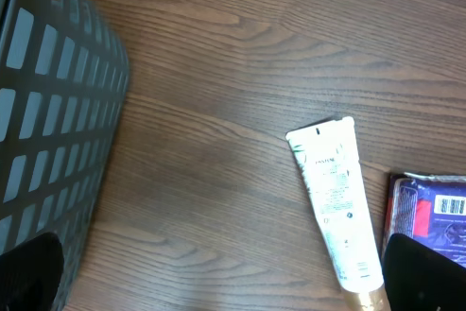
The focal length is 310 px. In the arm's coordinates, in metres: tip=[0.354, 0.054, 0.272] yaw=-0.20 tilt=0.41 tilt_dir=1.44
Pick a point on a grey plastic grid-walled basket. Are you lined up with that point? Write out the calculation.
Grey plastic grid-walled basket: pixel (44, 98)
Going straight down, the gripper lands at: (223, 159)
Gap right in the image ~ -0.101 m
Gap up in the image ~ 0.054 m
Image right, in the arm's axes = (cos(yaw), sin(yaw)) = (cos(-0.20), sin(-0.20)) = (0.980, -0.199)
Image up, in the arm's axes = (-sin(yaw), cos(yaw)) = (0.199, 0.980)
Move = gap right * image right + gap up * image up = -0.101 * (0.980, -0.199) + 0.054 * (0.199, 0.980) = (-0.088, 0.073) m
Goal = tip + move = (0.354, 0.054) + (-0.088, 0.073) = (0.266, 0.127) m
Length of the move = sqrt((-0.088)**2 + 0.073**2) = 0.114 m
Lined up (within 0.02 m)? 0.114 >= 0.02, so no
